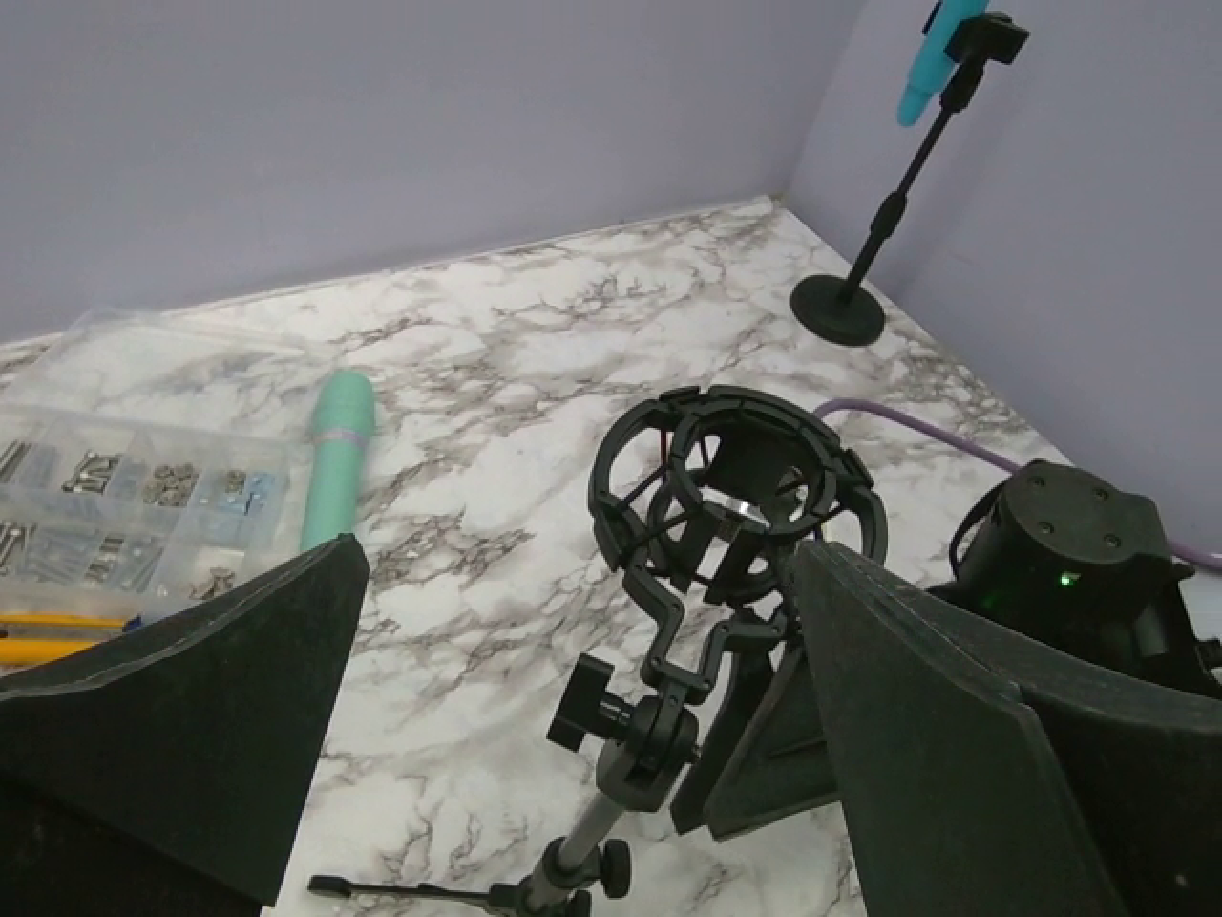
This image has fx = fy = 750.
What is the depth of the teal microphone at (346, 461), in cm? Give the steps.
Actual size ≈ 3.3 cm
Edges: (316, 459), (364, 463)
Apparent size = √((364 − 316)² + (463 − 459)²) = 48 px
Distance = focal length × actual size / apparent size = 750 × 3.3 / 48 = 51.6 cm
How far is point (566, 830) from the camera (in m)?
0.448
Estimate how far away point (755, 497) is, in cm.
25.6
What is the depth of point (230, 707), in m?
0.098
